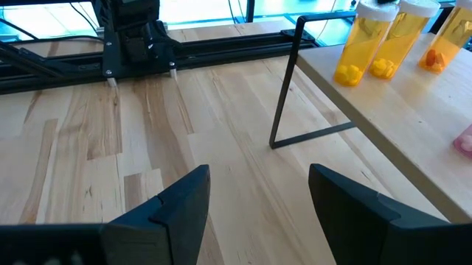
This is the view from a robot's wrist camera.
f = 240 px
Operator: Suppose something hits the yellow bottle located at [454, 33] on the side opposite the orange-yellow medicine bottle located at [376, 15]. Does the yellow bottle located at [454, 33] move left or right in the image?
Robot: left
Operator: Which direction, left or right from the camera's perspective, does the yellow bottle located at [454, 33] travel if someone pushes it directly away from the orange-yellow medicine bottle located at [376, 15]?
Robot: right
